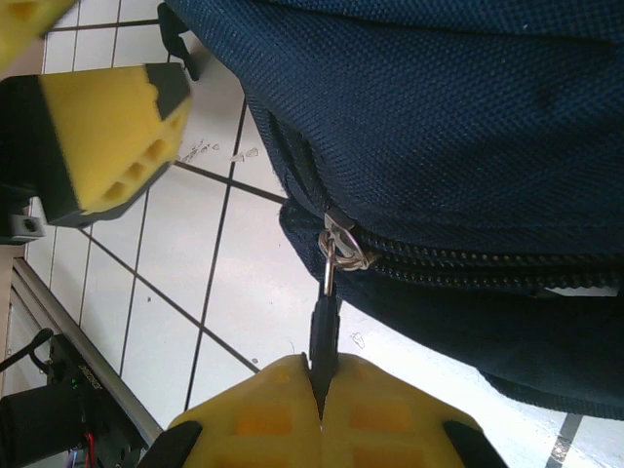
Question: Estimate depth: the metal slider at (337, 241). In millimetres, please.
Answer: Roughly 86 millimetres.

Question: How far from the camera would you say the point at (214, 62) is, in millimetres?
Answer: Roughly 249 millimetres.

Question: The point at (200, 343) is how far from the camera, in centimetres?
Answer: Roughly 26.1 centimetres.

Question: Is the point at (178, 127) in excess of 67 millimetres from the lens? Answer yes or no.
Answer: Yes.

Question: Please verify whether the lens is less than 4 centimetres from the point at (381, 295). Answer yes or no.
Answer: No.

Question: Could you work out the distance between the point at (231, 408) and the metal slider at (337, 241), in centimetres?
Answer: Roughly 4.0 centimetres.

